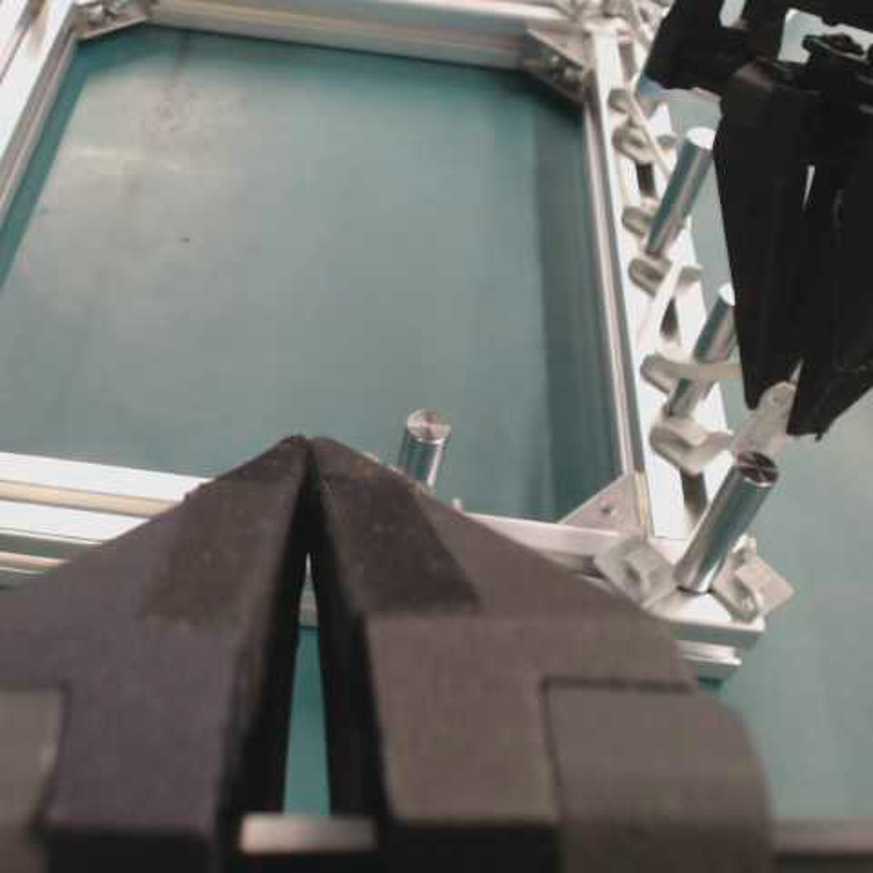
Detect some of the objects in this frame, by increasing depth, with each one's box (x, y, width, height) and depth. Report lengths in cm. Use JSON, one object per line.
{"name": "silver metal rod", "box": [675, 453, 103, 140], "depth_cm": 30.1}
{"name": "silver metal rod", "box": [396, 409, 55, 80], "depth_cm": 30.4}
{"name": "metal clip", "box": [595, 535, 82, 72], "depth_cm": 34.2}
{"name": "metal clip", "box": [713, 537, 82, 85], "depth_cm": 34.3}
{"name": "silver metal rod", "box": [666, 284, 71, 134], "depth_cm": 35.8}
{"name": "metal clip", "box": [649, 416, 84, 61], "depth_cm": 37.5}
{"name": "metal clip", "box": [640, 349, 102, 44], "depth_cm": 39.8}
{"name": "silver metal rod", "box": [646, 127, 69, 129], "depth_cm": 40.5}
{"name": "metal clip", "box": [622, 198, 36, 38], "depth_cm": 45.1}

